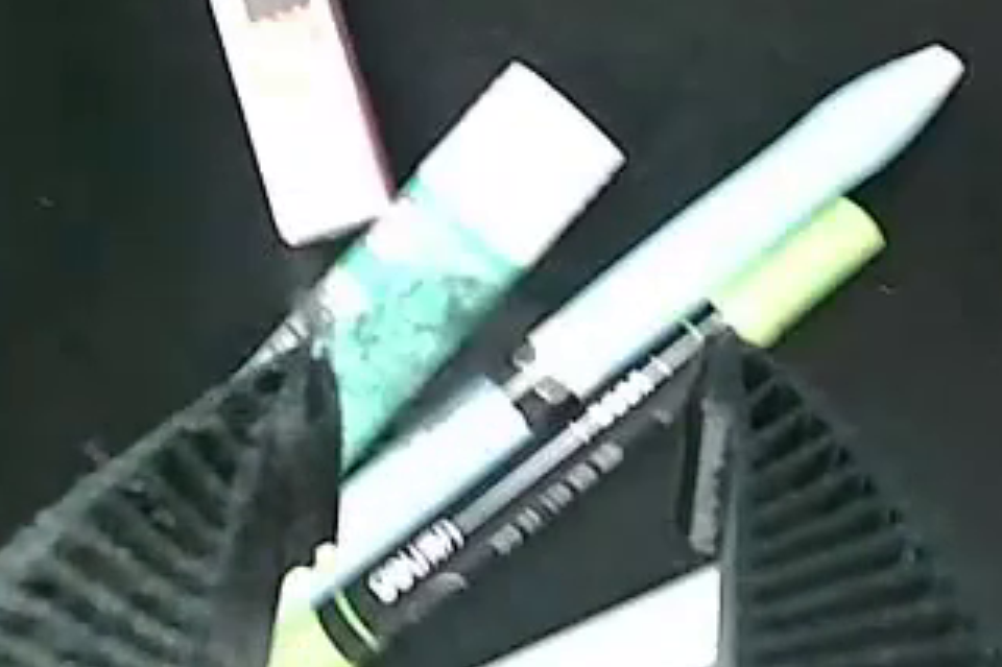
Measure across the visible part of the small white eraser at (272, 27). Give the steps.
True span ≈ 1.8 cm
Edges: (223, 42), (337, 8)
Apparent span = √((337 − 223)² + (42 − 8)²) = 119 px
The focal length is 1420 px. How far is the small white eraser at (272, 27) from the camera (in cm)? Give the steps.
Distance from the camera = focal length × true span / apparent span = 1420 × 1.8 / 119 = 21.5 cm
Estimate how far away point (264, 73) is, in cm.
20.6
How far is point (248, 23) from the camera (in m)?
0.206
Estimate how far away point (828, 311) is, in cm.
22.2
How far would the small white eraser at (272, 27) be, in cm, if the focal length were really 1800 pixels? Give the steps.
Distance from the camera = focal length × true span / apparent span = 1800 × 1.8 / 119 = 27.2 cm
